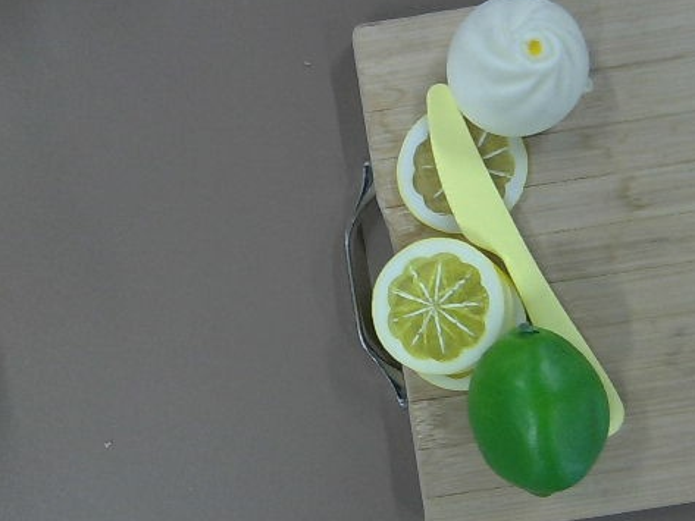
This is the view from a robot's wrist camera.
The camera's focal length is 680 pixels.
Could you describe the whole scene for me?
A wooden board with a metal handle lies on a plain grey-brown surface, filling the right side of the view. On it are a white swirled bun with a yellow dot, some lemon slices, a pale yellow knife and a green lime-like fruit. The left side of the surface is mostly empty.
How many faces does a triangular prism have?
Five faces
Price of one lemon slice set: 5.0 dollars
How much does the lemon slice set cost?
The lemon slice set costs 5.0 dollars.
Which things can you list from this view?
Bun, lemon slices, knife, green fruit, wooden board, metal handle
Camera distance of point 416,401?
30.9 cm.
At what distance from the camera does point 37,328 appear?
32.9 cm.
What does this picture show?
It shows a toy-like bun, lemon slices, a yellow knife and a green fruit on a wooden board, seen from above.
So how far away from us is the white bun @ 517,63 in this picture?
26.5 cm.
